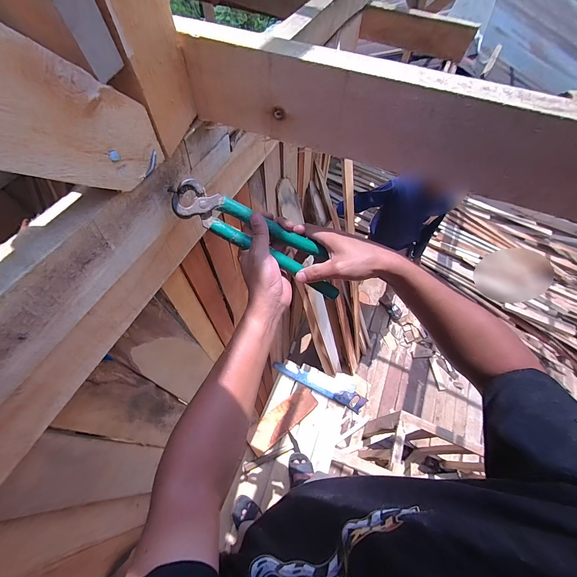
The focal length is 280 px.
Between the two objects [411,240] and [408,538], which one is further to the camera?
[411,240]

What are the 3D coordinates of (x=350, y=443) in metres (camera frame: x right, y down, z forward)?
(0.456, 1.139, 2.065)

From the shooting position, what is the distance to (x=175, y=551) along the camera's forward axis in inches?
8.85

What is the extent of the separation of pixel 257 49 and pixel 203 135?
131mm

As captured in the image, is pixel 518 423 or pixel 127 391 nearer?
pixel 518 423

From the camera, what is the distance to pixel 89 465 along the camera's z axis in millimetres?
449

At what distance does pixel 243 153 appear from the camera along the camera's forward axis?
52.6cm

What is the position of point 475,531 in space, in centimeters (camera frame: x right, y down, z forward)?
(14.6, 19.0, 22.0)

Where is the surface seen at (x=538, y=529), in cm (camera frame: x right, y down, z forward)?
(17.9, 17.3, 20.1)

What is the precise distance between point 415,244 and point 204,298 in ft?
5.64

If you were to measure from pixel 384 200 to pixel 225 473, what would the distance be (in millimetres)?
1657

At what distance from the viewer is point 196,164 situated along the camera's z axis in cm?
38.5

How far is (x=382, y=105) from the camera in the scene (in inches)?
10.50

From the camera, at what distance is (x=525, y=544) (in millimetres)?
197

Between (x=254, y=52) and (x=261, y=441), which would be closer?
(x=254, y=52)

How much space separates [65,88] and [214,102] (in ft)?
0.56

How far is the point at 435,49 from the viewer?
2.849 feet

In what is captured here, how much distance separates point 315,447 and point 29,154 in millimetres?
1411

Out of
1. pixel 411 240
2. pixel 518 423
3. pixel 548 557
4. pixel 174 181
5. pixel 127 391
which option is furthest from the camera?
pixel 411 240

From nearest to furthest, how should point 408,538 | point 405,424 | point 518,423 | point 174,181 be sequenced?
1. point 408,538
2. point 518,423
3. point 174,181
4. point 405,424

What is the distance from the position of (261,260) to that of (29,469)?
1.250 ft

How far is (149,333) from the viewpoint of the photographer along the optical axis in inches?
19.38

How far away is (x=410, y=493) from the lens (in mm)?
308
